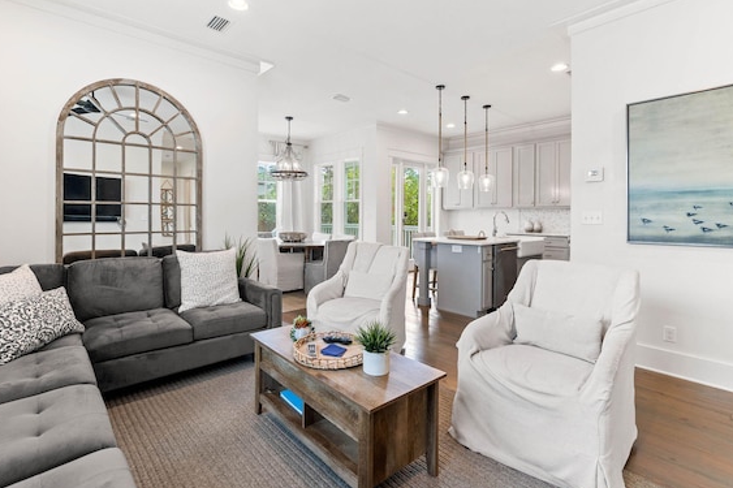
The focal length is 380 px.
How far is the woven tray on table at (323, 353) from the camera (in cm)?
191.0
